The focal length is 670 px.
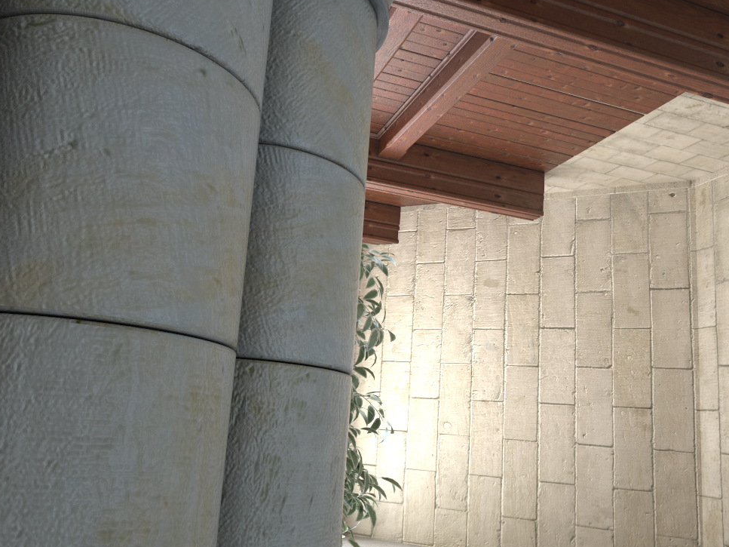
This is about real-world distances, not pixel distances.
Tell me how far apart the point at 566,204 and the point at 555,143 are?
109 cm

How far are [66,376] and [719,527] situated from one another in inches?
226

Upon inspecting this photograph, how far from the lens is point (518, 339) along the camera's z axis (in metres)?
6.16

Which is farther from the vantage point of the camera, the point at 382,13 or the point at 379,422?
the point at 379,422

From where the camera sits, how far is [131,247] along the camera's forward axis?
0.50 meters

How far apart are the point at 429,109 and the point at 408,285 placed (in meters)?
2.52

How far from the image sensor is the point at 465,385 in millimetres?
6262

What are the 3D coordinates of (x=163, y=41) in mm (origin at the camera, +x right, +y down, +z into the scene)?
(-159, -183, 540)

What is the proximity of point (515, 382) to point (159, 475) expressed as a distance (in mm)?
5851

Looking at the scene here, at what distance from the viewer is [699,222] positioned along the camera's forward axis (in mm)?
5710

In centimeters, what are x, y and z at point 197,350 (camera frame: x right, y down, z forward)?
(-13, 6, 53)

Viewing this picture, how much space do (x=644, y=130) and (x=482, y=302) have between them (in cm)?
214

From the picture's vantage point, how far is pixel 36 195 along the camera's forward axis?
1.59ft

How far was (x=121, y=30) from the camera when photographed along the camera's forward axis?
53cm

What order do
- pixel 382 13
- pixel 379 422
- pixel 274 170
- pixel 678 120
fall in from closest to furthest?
pixel 274 170 < pixel 382 13 < pixel 379 422 < pixel 678 120

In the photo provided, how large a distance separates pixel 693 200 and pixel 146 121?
610 centimetres

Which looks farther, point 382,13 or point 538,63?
point 538,63

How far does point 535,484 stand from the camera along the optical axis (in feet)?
18.9

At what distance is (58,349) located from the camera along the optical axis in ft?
1.52

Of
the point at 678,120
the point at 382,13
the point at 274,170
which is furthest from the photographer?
the point at 678,120

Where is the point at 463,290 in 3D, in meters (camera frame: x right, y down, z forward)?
(0.96, 0.17, 6.50)

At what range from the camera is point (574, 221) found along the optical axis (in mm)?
6206

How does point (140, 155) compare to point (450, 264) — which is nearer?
point (140, 155)
